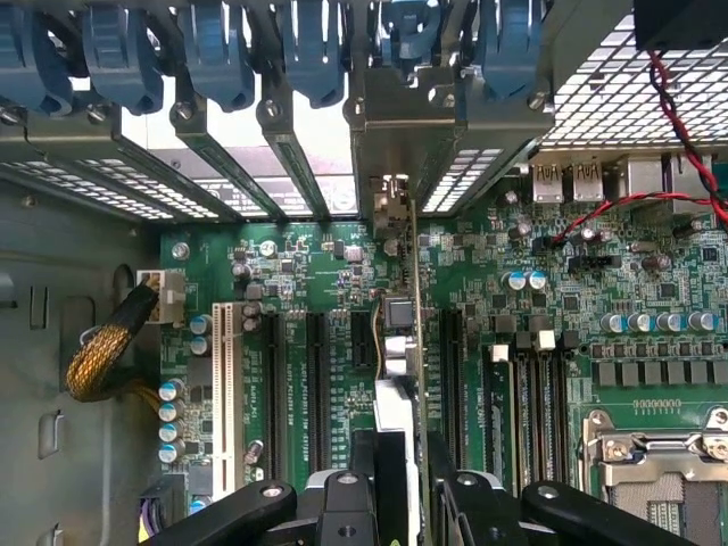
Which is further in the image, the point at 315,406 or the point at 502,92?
the point at 315,406

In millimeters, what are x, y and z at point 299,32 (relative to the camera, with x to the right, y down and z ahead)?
(-13, -49, 88)

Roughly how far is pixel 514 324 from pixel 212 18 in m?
0.171

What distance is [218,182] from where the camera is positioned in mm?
154

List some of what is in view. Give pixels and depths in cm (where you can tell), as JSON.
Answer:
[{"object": "green motherboard", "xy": [308, 272], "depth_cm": 21.2}, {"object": "gpu", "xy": [402, 341]}, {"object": "yellow-sleeved cable", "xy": [107, 346]}]

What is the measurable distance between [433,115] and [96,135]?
7.9 centimetres

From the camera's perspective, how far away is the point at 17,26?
8.8 centimetres

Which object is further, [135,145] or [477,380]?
[477,380]

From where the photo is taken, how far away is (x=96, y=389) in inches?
5.87

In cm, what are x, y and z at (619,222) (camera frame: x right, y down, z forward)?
(12.2, -2.7, 21.1)

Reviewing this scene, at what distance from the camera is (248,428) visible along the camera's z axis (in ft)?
0.680

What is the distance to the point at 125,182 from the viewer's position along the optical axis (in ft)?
0.466

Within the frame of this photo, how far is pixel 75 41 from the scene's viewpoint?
0.095 metres

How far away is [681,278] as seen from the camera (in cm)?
20.9

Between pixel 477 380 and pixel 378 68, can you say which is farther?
pixel 477 380

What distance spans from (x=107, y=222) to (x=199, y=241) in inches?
1.60

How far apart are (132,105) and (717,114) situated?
177mm

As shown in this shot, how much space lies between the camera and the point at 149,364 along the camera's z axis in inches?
8.11
